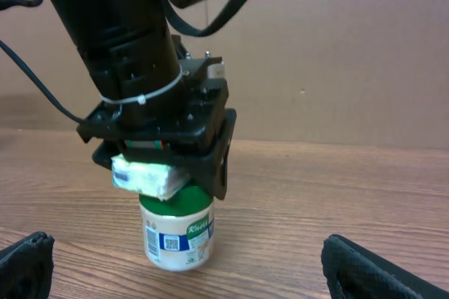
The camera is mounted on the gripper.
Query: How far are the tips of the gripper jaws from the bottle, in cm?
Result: 12.2 centimetres
